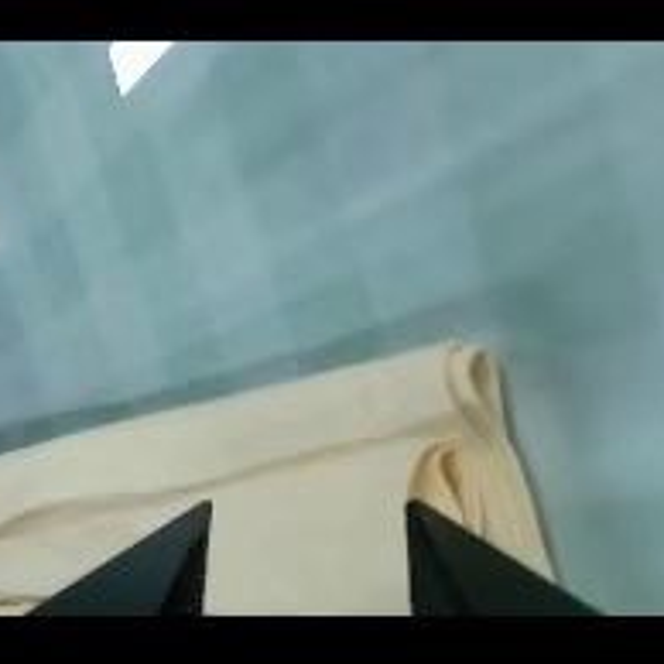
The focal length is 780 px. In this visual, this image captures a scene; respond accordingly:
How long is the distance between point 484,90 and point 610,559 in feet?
0.40

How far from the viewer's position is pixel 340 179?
23.3 centimetres

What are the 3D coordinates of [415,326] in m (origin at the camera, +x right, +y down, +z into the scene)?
(0.024, -0.001, 0.226)

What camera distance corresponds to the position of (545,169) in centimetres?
18.9

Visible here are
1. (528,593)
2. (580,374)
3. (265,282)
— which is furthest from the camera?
(265,282)

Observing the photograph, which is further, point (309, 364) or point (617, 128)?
point (309, 364)

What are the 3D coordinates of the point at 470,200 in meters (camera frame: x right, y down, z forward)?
(0.035, -0.034, 0.205)

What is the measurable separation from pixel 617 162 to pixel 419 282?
0.206 ft

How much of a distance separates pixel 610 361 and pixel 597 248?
0.03 m

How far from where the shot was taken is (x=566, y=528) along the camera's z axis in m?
0.20

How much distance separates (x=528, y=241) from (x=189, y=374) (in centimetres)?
15.8

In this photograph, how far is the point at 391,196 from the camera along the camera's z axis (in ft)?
0.73

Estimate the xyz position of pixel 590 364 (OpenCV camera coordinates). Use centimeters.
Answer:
(6.2, 0.8, 19.0)

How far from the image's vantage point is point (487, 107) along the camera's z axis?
0.643 feet

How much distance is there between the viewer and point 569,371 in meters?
0.19

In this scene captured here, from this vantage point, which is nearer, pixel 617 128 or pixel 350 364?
pixel 617 128

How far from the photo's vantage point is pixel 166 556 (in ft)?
0.50

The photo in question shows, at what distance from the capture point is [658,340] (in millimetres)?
178

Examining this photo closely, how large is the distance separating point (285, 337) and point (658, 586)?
0.14 m

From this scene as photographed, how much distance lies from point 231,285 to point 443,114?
4.17 inches

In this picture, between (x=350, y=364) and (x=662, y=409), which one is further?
(x=350, y=364)

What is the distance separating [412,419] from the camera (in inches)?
8.90

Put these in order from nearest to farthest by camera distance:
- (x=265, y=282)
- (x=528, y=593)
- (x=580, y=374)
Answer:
1. (x=528, y=593)
2. (x=580, y=374)
3. (x=265, y=282)
